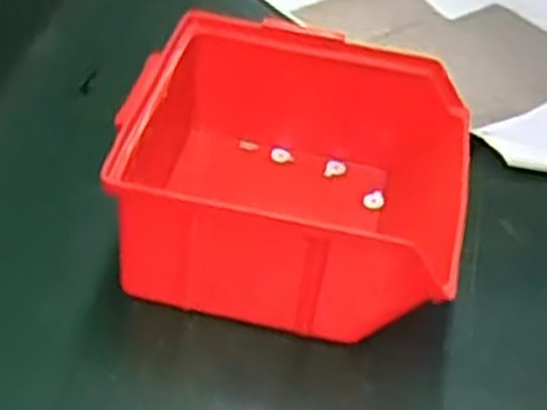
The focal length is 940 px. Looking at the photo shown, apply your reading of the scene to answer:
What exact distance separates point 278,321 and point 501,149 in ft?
0.531

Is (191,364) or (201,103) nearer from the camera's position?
(191,364)

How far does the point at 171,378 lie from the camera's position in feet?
1.166

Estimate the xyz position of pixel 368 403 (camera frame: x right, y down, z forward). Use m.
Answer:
(0.036, 0.075, 0.359)

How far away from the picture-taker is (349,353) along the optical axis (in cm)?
36.9

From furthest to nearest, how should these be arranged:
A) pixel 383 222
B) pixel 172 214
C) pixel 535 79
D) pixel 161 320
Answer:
pixel 535 79 → pixel 383 222 → pixel 161 320 → pixel 172 214

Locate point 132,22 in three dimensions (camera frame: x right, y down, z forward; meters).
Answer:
(-0.077, -0.100, 0.509)

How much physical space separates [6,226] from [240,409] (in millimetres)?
131

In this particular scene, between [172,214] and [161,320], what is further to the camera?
[161,320]

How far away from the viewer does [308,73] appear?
41.9cm

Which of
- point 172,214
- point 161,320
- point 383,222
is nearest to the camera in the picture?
point 172,214

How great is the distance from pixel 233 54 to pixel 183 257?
11.1cm

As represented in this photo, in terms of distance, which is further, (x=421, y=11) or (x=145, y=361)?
(x=421, y=11)

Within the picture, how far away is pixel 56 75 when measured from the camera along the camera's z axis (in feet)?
1.558

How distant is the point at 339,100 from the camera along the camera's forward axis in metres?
0.425

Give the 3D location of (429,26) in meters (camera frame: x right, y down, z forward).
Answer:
(0.090, -0.103, 0.544)

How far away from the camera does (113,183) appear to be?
33.0 cm

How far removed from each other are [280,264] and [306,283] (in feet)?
0.041

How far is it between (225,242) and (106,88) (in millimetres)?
164

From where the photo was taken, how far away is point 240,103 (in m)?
0.435

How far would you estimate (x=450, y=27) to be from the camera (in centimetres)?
54.7

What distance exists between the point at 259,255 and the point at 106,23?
216 millimetres

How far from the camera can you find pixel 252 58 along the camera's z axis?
0.419 m
